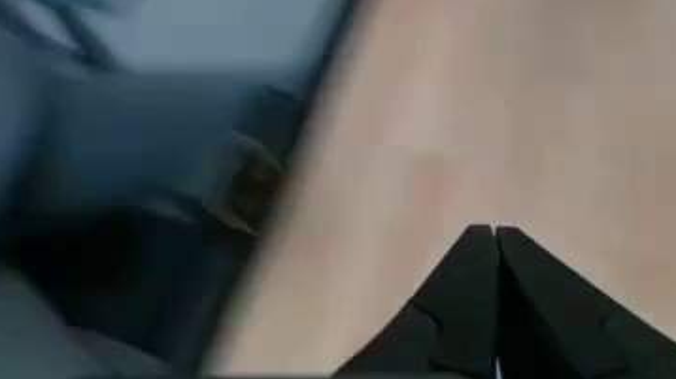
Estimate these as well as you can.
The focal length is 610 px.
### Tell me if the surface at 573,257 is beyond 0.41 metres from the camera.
Nope

